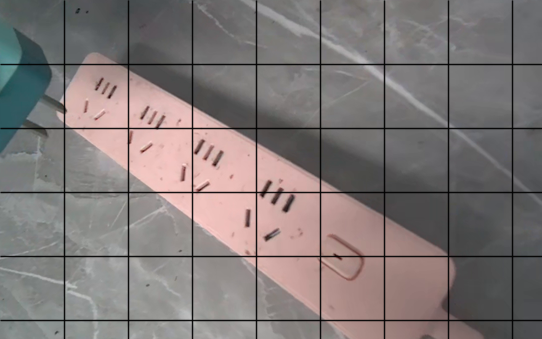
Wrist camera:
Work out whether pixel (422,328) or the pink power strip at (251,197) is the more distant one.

The pink power strip at (251,197).

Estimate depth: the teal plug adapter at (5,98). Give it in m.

0.143 m.

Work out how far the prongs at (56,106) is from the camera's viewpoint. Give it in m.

0.245 m.

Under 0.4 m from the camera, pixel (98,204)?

Yes.

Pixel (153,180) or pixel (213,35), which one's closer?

Pixel (153,180).

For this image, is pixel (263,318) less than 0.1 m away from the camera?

No.

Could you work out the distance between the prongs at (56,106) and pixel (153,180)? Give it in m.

0.092 m.

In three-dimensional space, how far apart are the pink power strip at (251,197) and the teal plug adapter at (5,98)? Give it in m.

0.099 m.

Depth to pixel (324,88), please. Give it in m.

0.218 m.

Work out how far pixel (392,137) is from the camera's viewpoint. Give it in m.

0.197 m.

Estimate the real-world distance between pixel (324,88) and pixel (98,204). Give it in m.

0.149 m.

